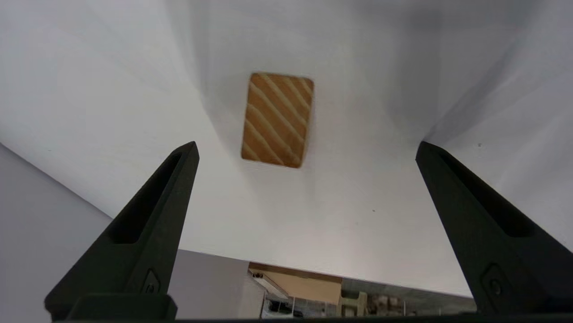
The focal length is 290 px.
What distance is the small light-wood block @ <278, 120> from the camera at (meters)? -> about 0.115 meters
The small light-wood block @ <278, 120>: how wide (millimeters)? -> about 26 millimeters
